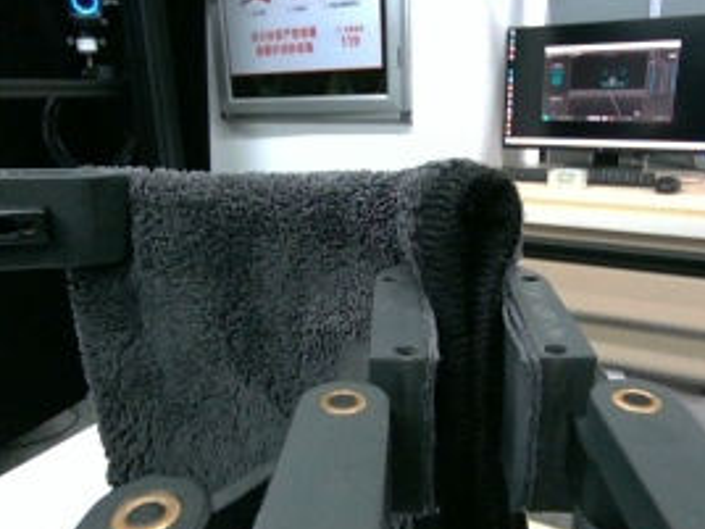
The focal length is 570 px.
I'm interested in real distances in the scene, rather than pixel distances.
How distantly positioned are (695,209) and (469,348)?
1.342 metres

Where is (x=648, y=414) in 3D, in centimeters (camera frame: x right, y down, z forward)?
(3.5, 1.8, 6.5)

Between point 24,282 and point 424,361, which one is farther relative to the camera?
point 24,282

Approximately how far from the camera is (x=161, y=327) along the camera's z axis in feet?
0.512

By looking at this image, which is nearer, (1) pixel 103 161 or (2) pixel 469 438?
(2) pixel 469 438

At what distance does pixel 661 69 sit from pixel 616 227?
1.867 ft

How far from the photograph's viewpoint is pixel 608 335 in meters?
1.377

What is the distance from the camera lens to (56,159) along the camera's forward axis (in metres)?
1.499

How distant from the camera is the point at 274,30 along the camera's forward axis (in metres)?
1.609

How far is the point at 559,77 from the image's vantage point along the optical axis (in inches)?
65.22

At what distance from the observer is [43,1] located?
54.67 inches

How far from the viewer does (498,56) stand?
1.725m

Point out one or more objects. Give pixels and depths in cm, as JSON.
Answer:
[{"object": "cloth", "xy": [245, 314], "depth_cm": 14.0}]

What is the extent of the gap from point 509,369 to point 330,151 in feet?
5.197

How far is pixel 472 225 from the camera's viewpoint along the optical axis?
0.311ft

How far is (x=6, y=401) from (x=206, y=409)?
169.5 cm

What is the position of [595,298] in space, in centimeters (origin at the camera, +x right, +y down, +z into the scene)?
(60.7, 8.6, 137.2)

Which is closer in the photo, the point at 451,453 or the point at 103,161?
the point at 451,453
